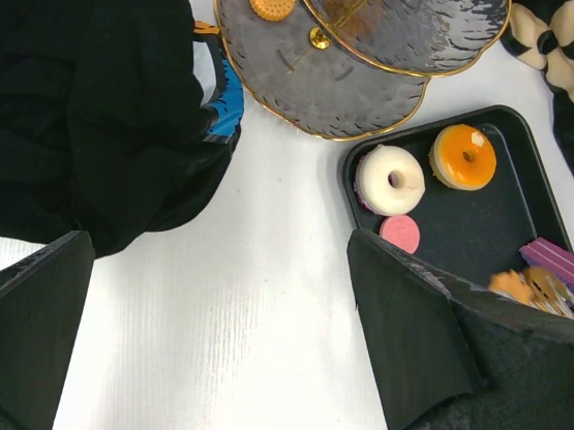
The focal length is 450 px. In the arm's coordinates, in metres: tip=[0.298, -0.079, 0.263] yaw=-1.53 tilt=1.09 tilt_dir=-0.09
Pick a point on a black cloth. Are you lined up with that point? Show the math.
Black cloth: pixel (42, 135)
Spot straight below the gripper: (152, 257)
Error right in the picture ≈ -0.090 m
Error up in the picture ≈ 0.089 m
Picture right, in the arm's axes = (cos(yaw), sin(yaw)) = (cos(-1.53), sin(-1.53)) = (0.041, -0.999)
Picture up, in the arm's axes = (-sin(yaw), cos(yaw)) = (0.999, 0.041)
Move = error right × picture right + error up × picture up = -0.090 × (0.041, -0.999) + 0.089 × (0.999, 0.041) = (0.085, 0.094) m
Goal = tip + move = (0.298, -0.079) + (0.085, 0.094) = (0.383, 0.015) m
Distance to move = √(0.085² + 0.094²) = 0.127 m
Lined up (within 0.02 m)? 0.127 ≥ 0.02, so no
